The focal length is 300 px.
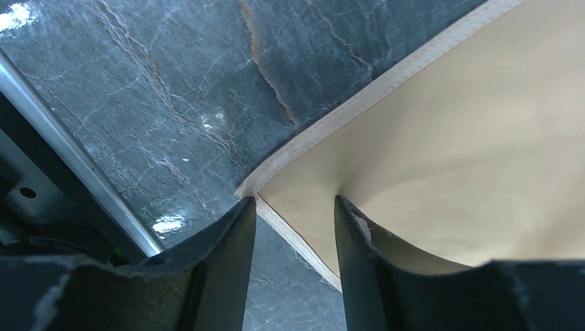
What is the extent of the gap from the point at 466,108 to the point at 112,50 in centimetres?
14.3

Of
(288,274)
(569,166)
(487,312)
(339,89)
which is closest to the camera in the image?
(487,312)

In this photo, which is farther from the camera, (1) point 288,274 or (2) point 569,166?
(1) point 288,274

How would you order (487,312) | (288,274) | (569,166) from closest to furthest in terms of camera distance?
1. (487,312)
2. (569,166)
3. (288,274)

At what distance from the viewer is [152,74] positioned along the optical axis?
0.374 ft

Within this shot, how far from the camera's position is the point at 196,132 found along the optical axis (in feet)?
0.424

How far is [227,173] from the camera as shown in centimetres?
14.2

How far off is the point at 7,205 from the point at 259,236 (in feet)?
0.395

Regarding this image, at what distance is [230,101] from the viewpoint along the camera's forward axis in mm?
122

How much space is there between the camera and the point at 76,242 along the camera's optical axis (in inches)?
5.72

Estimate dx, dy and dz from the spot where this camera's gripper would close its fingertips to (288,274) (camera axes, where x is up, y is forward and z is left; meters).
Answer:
(-0.049, 0.039, 0.004)

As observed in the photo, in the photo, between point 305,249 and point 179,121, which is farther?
point 305,249

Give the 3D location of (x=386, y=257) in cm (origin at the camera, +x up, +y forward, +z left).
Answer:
(-2.3, 7.6, -2.3)

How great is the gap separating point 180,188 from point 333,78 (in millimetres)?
90

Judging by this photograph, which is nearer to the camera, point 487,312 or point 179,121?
point 487,312

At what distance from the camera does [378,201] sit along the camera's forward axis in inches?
6.13

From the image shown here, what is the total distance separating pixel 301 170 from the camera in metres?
0.142

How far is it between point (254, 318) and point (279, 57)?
187 mm

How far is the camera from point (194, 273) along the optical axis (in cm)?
6.3

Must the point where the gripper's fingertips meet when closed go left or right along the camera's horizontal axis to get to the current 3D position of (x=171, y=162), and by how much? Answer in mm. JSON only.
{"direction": "left", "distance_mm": 56}

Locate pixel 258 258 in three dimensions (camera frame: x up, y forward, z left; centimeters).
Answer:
(-5.5, 17.8, 2.3)

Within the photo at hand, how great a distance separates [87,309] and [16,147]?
129 millimetres

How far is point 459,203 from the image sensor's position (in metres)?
0.159

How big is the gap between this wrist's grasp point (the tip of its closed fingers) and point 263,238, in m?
0.035

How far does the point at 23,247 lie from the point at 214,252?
122 millimetres

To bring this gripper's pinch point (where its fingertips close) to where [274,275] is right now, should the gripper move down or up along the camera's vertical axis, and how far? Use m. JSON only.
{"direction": "down", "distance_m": 0.051}

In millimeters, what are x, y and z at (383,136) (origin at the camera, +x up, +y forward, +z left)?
(14, 133, -39)
